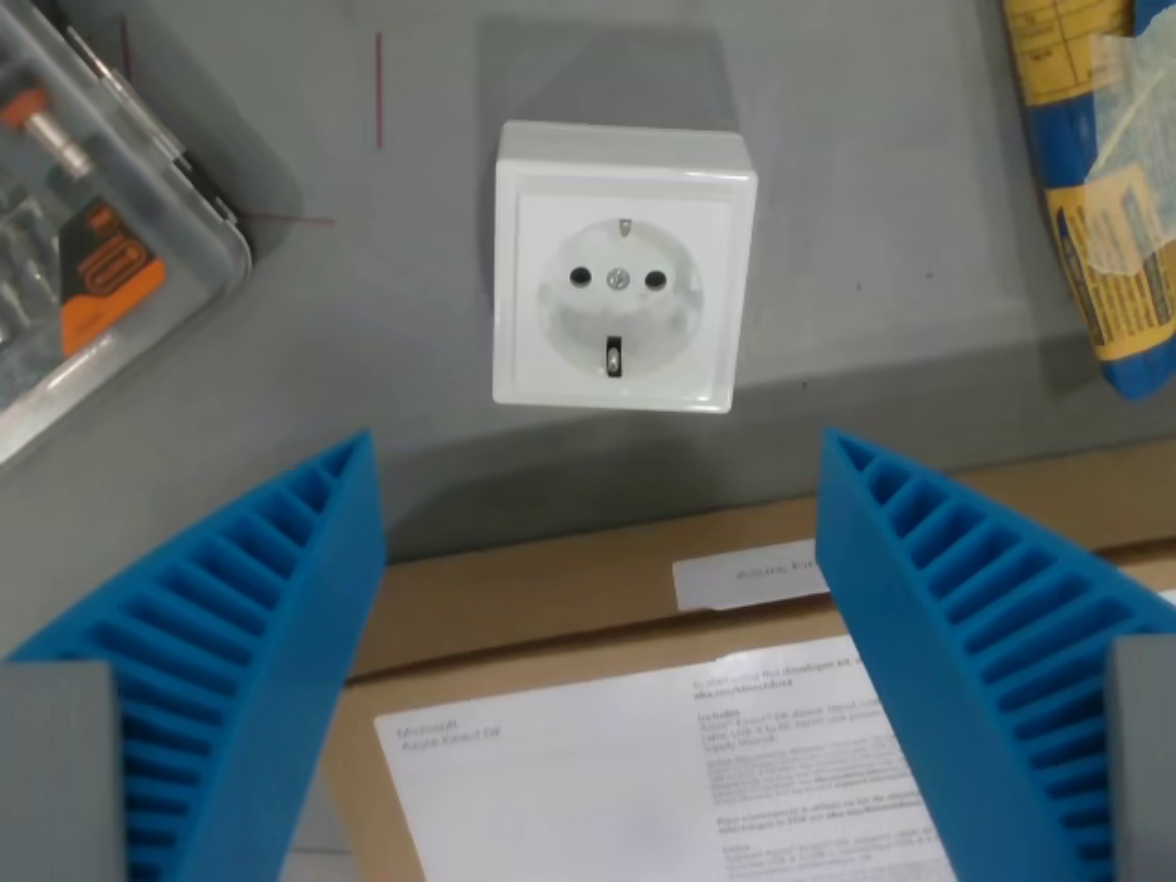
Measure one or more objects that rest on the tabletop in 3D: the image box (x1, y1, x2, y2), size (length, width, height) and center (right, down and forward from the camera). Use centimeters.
- white power socket: [492, 121, 757, 412], [6.2, 5.9, 5.1], [0.8, -4.7, 28.7] cm

